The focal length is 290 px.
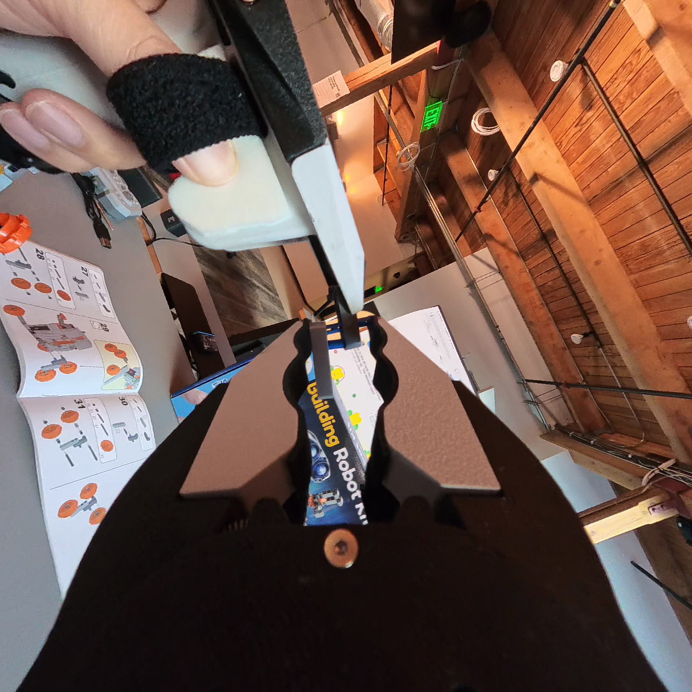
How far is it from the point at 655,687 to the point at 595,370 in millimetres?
4640

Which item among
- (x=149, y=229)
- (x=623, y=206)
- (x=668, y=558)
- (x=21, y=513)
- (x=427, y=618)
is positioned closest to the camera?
(x=427, y=618)

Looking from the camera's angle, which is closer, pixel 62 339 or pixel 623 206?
pixel 62 339

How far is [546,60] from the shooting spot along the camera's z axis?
254.3cm

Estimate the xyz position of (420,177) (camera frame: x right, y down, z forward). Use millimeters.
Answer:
(1128, -2571, 4420)

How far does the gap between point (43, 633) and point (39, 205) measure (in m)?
0.428

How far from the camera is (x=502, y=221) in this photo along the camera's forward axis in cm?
402.2

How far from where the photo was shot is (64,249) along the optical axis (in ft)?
1.178

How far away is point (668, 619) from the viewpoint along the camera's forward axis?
140.72 inches

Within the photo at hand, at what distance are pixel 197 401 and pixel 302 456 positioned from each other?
1.321 feet

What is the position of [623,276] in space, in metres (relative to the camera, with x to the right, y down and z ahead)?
(2.533, -0.633, 2.648)

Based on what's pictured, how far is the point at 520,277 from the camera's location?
3965 mm

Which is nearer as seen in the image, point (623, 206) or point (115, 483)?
point (115, 483)

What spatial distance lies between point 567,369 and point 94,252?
4770 millimetres

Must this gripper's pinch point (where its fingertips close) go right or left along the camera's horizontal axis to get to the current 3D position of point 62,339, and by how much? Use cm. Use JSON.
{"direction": "left", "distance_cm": 28.7}

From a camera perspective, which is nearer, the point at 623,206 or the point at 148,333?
the point at 148,333

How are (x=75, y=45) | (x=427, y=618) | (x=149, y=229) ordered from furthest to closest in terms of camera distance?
(x=149, y=229) → (x=75, y=45) → (x=427, y=618)

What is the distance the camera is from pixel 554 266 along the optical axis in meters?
3.475

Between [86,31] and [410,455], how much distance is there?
13.4cm

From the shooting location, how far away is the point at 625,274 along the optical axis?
104.24 inches

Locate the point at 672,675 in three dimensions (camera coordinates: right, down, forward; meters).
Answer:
(3.957, 3.997, 3.521)

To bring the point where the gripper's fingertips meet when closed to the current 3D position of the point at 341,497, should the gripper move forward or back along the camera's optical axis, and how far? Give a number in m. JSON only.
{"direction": "forward", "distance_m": 0.228}

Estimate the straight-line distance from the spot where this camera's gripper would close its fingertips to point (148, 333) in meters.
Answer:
0.412

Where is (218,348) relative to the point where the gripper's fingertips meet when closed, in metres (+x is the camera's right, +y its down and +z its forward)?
(-0.274, 0.018, 0.474)

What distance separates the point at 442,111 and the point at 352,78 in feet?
4.380

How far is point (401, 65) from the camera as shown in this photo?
2.944m

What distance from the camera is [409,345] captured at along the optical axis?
11.1 centimetres
